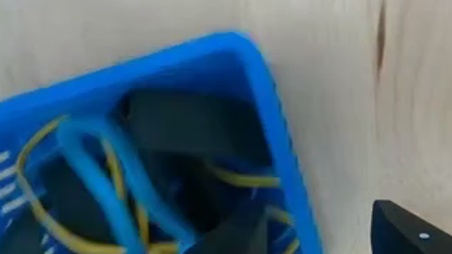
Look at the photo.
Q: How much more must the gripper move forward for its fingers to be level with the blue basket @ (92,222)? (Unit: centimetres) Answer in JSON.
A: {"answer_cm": 4.6}
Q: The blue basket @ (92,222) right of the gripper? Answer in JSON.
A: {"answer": false}
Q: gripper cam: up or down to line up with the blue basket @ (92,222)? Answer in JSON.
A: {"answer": "down"}
